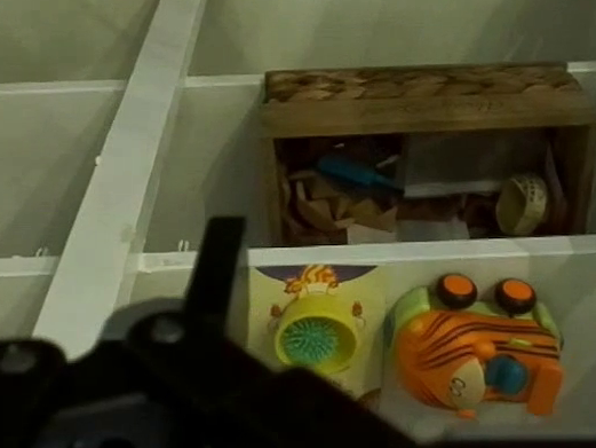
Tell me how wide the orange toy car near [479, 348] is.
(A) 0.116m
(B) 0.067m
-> (A)
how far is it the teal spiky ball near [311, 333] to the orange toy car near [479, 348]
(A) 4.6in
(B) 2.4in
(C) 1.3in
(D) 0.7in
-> (A)
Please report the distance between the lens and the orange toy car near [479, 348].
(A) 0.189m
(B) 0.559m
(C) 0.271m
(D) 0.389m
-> (B)
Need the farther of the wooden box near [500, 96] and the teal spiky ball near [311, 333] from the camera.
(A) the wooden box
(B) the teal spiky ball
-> (A)
